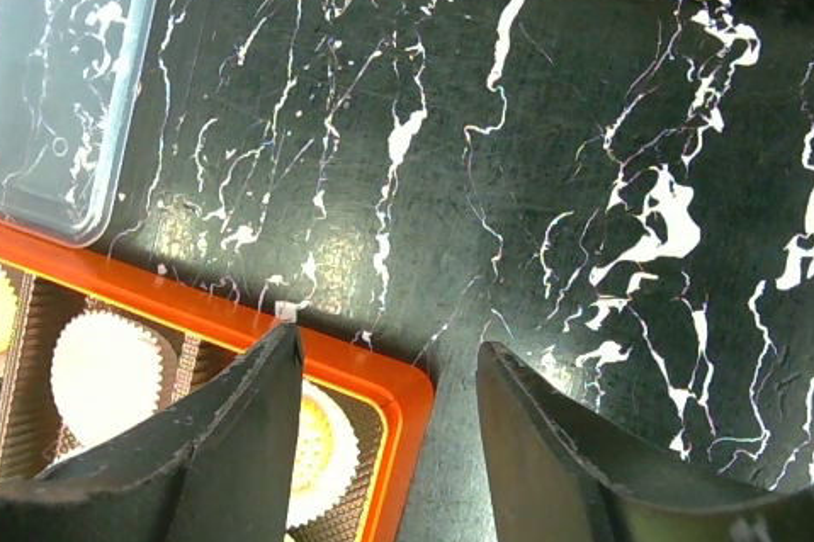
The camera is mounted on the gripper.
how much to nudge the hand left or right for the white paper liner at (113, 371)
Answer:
From here, 13.9 cm left.
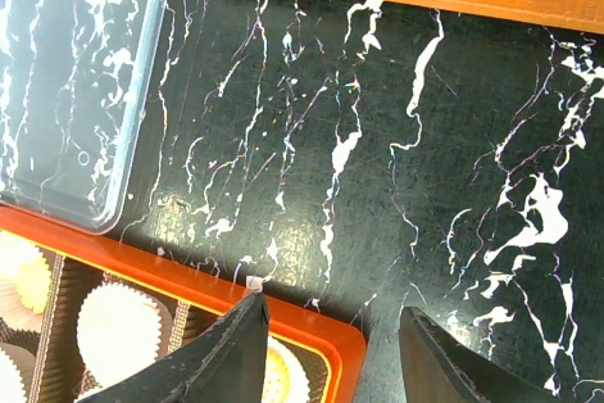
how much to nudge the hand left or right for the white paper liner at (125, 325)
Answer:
From here, 13.8 cm left.
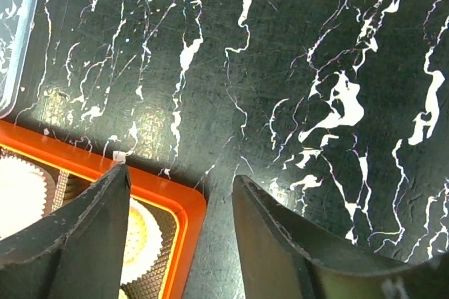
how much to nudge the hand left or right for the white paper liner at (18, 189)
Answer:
From here, 13.8 cm left.
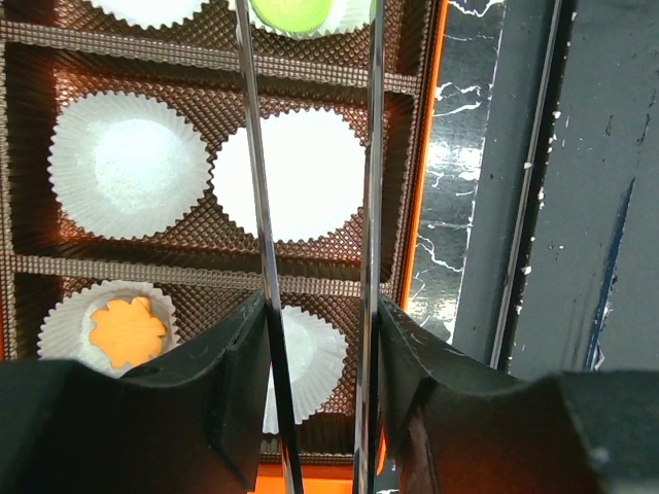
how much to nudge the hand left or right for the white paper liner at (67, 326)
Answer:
From here, 14.4 cm left.
